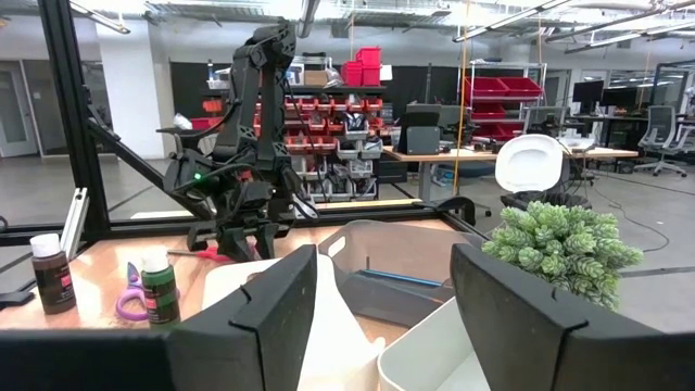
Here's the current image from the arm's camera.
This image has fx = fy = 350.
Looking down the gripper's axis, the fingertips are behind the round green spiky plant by 24 cm.
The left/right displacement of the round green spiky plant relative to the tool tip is 21 cm to the right.
